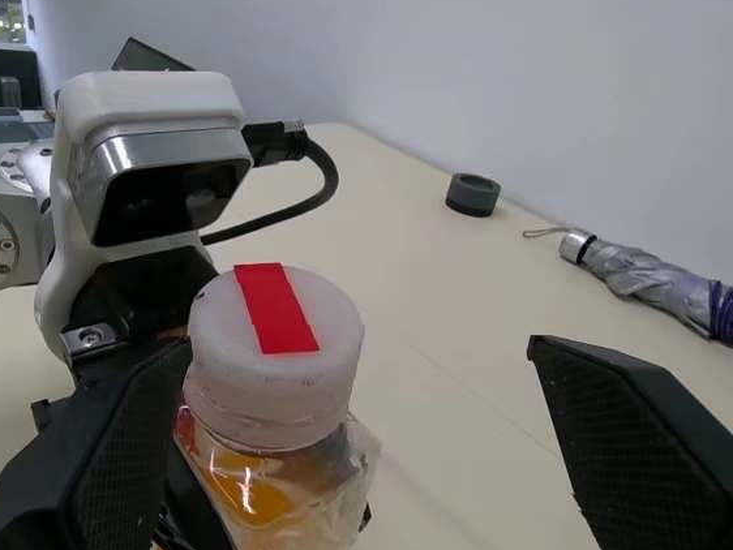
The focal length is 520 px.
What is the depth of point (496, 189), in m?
0.661
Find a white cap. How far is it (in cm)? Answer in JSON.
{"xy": [261, 400], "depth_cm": 11.0}
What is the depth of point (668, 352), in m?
0.458
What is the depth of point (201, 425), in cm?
12.3
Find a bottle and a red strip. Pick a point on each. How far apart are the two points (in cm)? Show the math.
Bottle: pixel (273, 443), depth ~ 11.8 cm
Red strip: pixel (284, 332), depth ~ 11.6 cm
Difference across the image ~ 2.6 cm
Depth difference = 11.8 - 11.6 = 0.2 cm
Distance = sqrt(difference across the image**2 + depth difference**2) = sqrt(2.6**2 + 0.2**2) = 2.6 cm
